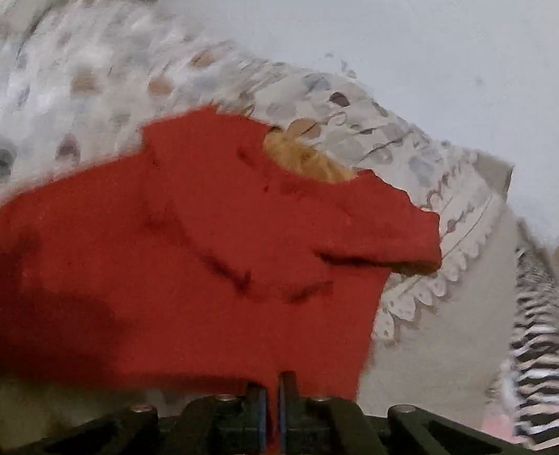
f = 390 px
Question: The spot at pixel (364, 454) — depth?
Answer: About 0.065m.

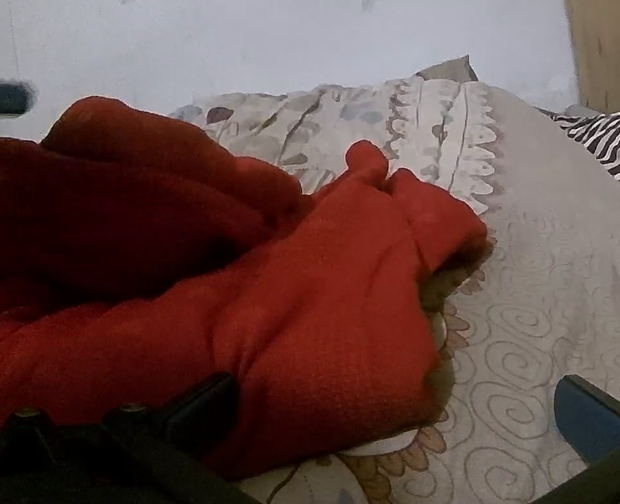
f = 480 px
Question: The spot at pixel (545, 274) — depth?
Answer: About 0.216m.

